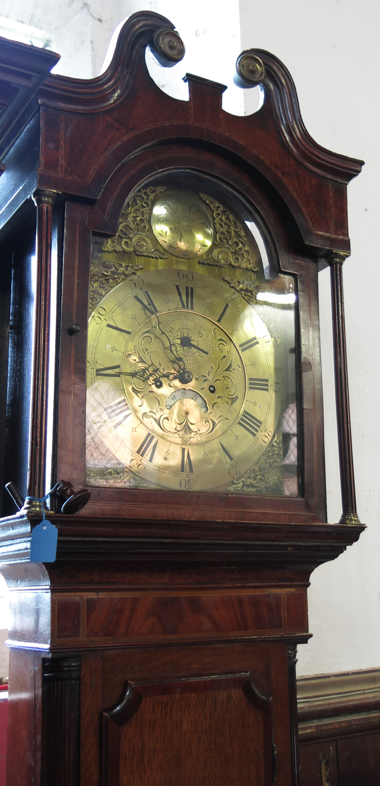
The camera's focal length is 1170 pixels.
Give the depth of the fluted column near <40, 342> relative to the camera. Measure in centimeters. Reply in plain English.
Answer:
The fluted column near <40, 342> has a depth from the camera of 155.9 centimeters.
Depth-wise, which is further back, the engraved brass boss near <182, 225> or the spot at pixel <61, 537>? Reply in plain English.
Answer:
Of the engraved brass boss near <182, 225> and the spot at pixel <61, 537>, the one farther from the camera is the engraved brass boss near <182, 225>.
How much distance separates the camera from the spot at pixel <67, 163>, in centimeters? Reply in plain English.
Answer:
In this image, the depth of the spot at pixel <67, 163> is roughly 162.7 centimeters.
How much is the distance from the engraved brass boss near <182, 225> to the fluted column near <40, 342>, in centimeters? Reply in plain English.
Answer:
The 3D distance between the engraved brass boss near <182, 225> and the fluted column near <40, 342> comes to 33.0 centimeters.
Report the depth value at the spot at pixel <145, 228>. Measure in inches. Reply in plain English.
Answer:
The distance between the lens and the spot at pixel <145, 228> is 67.7 inches.
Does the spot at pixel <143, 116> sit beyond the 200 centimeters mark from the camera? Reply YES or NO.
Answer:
NO.
